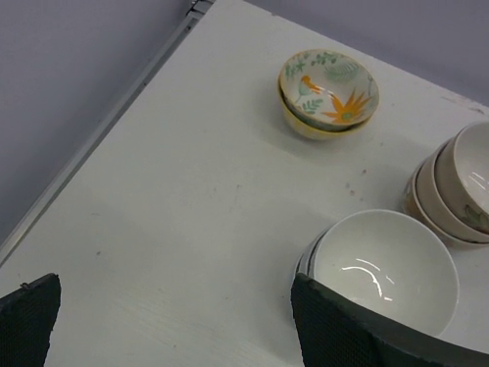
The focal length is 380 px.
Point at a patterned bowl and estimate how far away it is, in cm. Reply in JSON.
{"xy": [328, 90], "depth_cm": 51.0}
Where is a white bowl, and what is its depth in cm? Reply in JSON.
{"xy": [378, 257], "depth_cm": 37.5}
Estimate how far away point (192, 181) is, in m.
0.464
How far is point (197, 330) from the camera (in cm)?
39.4
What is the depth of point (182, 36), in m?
0.596
